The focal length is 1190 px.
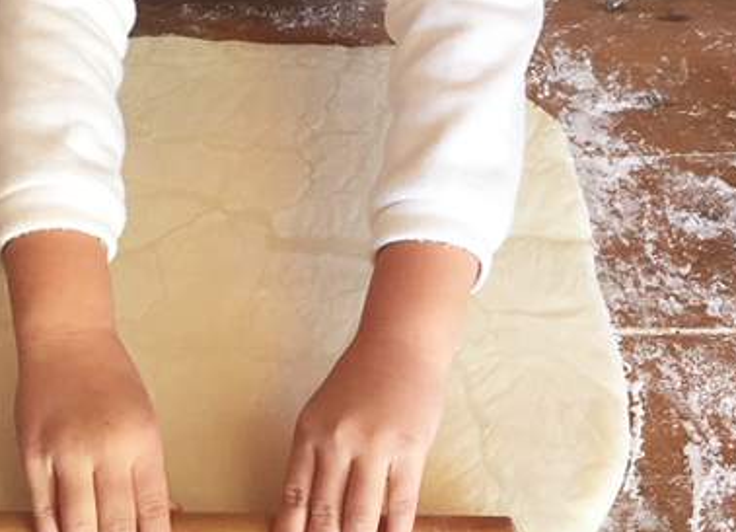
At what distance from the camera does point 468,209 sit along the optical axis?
28.7 inches

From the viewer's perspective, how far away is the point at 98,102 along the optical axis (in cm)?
77

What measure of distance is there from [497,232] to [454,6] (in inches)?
6.7

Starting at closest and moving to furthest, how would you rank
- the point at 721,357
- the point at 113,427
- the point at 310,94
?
the point at 113,427
the point at 721,357
the point at 310,94

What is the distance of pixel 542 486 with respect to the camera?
2.36 feet

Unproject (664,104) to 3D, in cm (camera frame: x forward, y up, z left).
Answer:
(100, 13, -24)

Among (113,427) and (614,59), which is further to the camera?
(614,59)

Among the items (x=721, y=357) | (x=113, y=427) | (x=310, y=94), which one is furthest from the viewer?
(x=310, y=94)

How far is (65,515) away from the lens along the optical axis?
0.63m

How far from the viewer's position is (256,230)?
0.85 metres

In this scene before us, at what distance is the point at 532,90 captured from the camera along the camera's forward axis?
3.29 feet

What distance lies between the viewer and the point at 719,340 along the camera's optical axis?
2.68ft

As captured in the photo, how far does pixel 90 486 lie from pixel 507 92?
369 millimetres

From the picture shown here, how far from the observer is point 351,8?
106 centimetres

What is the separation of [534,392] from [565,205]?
179 mm

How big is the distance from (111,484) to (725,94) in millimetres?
632

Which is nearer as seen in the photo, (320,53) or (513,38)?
(513,38)

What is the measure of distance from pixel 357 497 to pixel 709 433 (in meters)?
0.25

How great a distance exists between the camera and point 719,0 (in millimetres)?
1102

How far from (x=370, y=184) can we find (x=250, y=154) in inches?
3.7

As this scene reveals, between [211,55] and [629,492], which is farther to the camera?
[211,55]

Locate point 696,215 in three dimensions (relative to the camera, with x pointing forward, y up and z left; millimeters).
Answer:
(902, 37, -242)

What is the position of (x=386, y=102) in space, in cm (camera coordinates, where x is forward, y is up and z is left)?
(95, 13, -1)
